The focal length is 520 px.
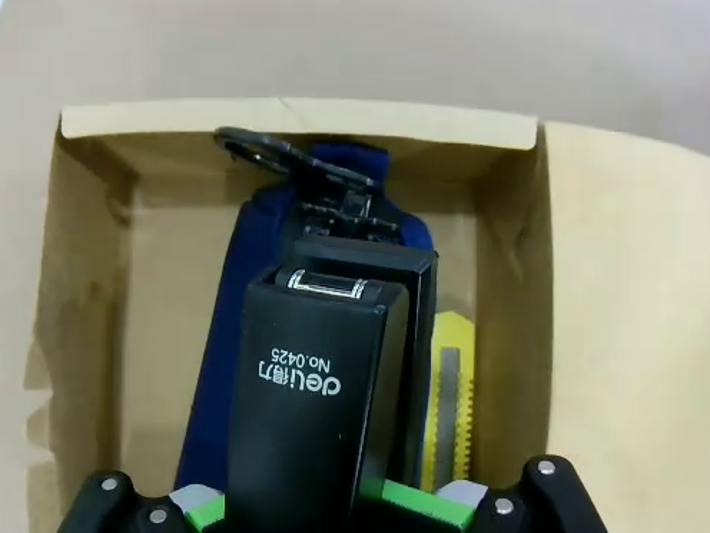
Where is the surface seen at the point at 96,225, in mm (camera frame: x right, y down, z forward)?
(-113, -19, 207)

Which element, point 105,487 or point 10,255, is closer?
point 105,487

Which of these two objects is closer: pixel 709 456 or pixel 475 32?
pixel 709 456

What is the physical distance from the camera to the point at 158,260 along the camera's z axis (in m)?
0.246

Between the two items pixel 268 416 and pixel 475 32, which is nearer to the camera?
pixel 268 416

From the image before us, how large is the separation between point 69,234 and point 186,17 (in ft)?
0.519

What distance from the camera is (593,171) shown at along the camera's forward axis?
177 mm

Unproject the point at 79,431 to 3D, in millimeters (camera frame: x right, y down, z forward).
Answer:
(-115, 69, 189)

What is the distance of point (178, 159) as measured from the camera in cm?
21.1

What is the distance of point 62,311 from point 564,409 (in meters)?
0.189

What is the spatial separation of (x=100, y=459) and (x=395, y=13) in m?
0.282

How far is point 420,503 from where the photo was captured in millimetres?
114

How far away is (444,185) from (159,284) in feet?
0.491

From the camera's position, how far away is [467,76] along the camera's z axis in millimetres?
271

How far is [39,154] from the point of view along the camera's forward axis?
0.821 ft

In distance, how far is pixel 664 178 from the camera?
18.1cm

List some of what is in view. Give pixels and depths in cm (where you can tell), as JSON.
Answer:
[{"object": "box", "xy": [85, 368], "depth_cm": 19.9}, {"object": "navy pouch", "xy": [219, 368]}, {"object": "black stapler", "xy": [309, 411], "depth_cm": 9.8}]

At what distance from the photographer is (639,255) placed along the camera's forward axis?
17.5 centimetres
